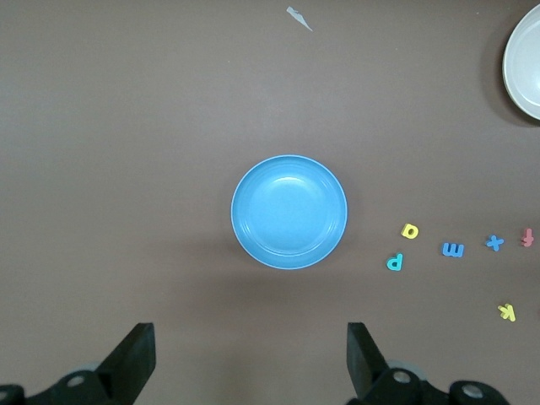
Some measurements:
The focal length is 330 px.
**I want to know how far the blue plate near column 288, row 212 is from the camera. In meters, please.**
0.573

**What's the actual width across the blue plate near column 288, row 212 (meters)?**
0.197

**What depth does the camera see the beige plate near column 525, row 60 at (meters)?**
0.534

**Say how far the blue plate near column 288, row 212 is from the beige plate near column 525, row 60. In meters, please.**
0.462

